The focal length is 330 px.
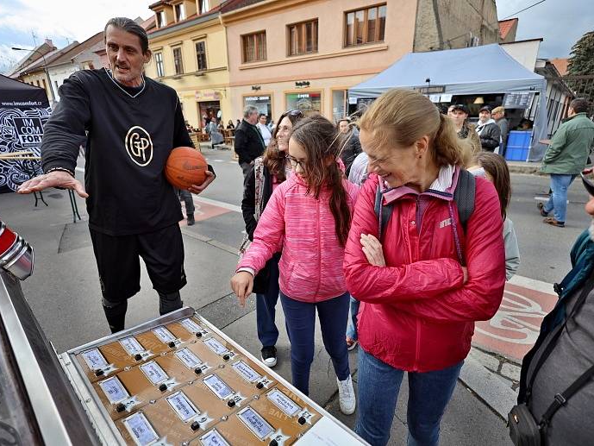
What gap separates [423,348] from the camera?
1.31 meters

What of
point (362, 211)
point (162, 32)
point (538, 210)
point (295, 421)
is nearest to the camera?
point (295, 421)

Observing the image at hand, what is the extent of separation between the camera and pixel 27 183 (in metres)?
1.40

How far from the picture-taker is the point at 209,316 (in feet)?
10.7

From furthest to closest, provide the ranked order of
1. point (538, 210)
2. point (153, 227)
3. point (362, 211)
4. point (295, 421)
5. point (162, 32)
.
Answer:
point (162, 32)
point (538, 210)
point (153, 227)
point (362, 211)
point (295, 421)

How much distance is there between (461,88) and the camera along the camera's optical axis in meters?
9.72

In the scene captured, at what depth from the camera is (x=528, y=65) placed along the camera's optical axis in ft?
36.6

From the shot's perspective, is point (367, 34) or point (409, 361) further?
point (367, 34)

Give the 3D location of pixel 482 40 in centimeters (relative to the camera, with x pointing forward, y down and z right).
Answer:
(1857, -1036, 1056)

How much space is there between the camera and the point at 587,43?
88.9 ft

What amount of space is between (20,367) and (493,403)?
2.49m

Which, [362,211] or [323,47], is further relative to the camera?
[323,47]

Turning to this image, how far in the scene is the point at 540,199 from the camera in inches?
277

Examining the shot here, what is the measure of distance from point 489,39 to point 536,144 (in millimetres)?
13157

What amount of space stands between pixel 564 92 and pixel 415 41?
10.8 metres

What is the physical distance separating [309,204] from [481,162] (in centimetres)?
108

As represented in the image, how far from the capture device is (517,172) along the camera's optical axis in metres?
9.86

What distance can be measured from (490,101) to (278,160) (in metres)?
13.0

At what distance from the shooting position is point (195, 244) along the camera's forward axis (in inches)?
200

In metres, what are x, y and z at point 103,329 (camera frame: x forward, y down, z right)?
(3.08, 0.97, -1.75)

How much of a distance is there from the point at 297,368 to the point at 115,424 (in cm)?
109

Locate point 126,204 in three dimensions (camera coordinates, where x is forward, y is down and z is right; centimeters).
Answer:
(202, -11, -102)

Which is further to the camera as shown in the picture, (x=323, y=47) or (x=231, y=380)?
(x=323, y=47)
